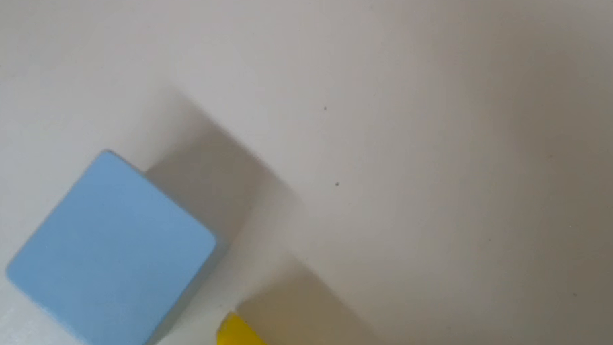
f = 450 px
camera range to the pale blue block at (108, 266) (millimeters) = 92
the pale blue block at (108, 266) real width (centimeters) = 3.2
